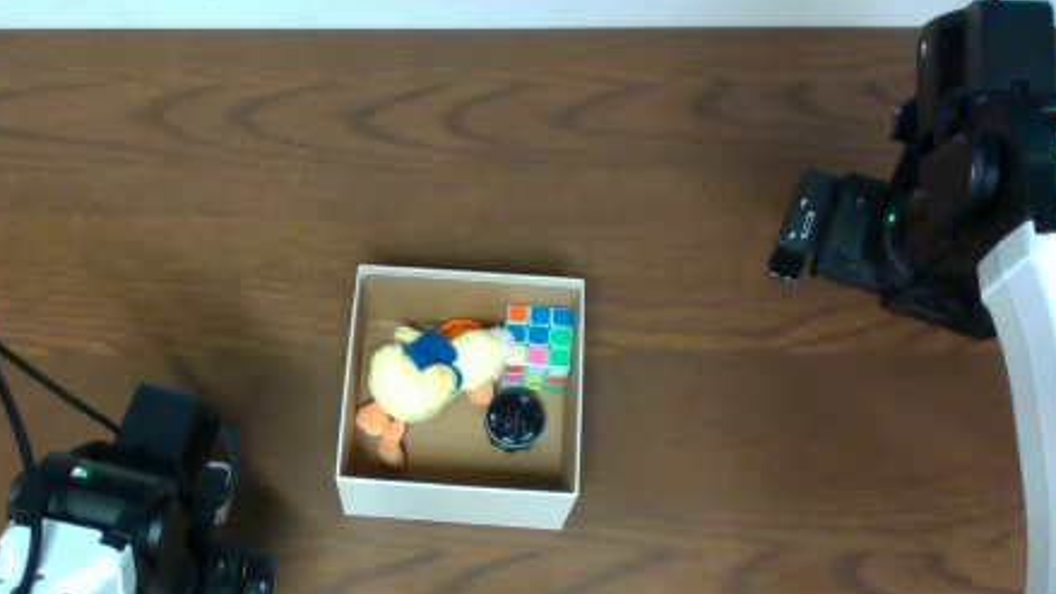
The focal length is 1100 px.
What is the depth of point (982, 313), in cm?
64.8
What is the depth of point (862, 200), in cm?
65.6
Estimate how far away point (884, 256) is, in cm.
62.7
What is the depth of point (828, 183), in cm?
67.8
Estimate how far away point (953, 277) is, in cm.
59.8
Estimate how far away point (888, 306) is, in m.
0.67
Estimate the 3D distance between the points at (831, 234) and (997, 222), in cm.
17.5
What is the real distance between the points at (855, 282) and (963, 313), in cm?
6.5
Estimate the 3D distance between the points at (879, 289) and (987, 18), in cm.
16.7
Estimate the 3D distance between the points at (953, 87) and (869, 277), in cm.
12.8
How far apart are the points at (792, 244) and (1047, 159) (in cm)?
21.6
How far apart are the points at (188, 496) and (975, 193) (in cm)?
45.2
